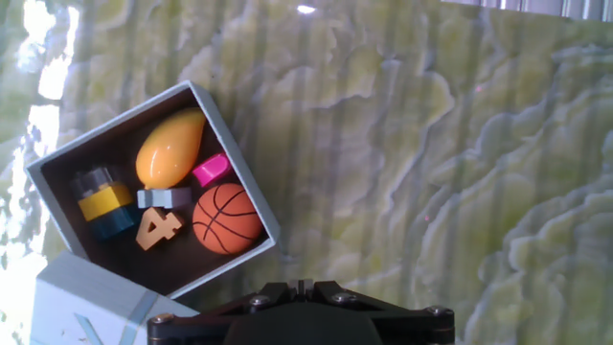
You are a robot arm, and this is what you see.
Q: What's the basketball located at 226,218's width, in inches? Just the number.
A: 2.0
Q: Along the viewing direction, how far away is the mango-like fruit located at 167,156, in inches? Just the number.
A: 14.6
